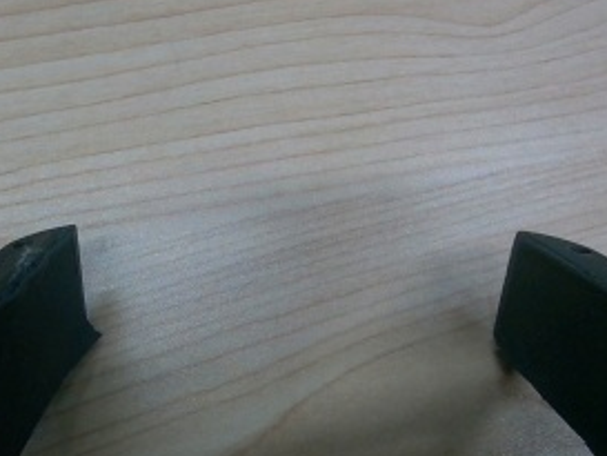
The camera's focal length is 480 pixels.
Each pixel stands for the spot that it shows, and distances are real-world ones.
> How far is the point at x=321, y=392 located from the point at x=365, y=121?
69 millimetres
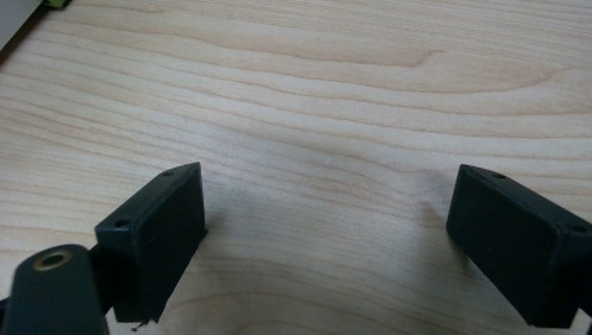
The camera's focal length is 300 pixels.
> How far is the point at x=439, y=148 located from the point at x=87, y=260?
113 millimetres
